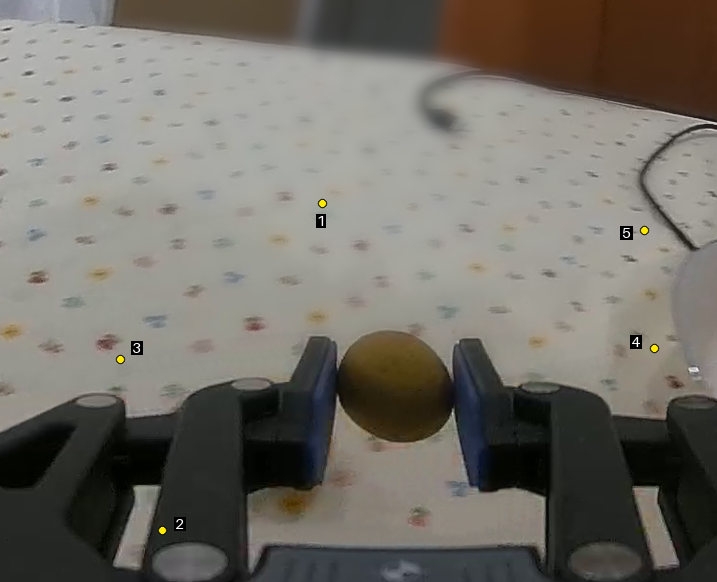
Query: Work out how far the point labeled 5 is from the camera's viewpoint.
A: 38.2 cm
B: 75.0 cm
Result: A
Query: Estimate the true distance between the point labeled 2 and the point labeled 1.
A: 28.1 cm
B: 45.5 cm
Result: A
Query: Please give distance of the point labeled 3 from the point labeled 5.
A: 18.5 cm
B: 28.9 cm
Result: B
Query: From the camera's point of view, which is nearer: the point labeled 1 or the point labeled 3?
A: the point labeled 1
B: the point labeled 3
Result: B
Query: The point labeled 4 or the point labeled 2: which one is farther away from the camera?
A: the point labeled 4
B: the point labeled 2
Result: A
